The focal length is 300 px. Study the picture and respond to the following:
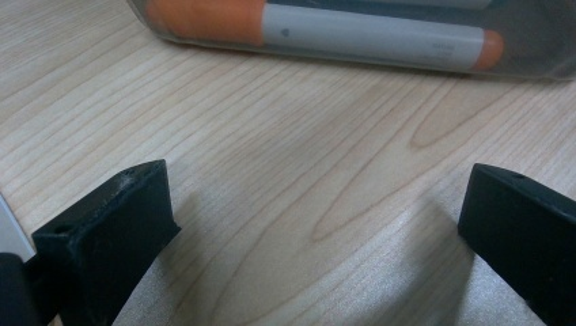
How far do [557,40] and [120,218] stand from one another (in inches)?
5.94

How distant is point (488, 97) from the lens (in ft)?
0.397

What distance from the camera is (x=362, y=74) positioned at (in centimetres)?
12.5

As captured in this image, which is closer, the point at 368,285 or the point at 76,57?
the point at 368,285

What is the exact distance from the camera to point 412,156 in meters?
0.109

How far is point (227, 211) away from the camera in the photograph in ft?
0.326

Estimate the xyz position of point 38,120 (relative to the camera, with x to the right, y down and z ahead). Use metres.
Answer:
(-0.096, -0.017, 0.113)

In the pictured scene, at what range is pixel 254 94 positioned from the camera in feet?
0.392

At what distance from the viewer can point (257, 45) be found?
119 mm

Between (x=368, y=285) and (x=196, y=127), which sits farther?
(x=196, y=127)

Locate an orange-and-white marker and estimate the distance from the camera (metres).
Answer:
[352,34], 0.111 metres

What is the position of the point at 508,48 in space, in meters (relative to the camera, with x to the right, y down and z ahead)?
(0.083, -0.043, 0.109)

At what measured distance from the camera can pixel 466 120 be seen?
0.381 feet

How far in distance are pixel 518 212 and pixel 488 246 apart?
0.048ft

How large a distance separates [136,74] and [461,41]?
0.129m

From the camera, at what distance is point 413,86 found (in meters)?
0.123

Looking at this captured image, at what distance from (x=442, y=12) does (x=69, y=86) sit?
147 mm

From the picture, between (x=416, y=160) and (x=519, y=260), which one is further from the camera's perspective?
(x=416, y=160)
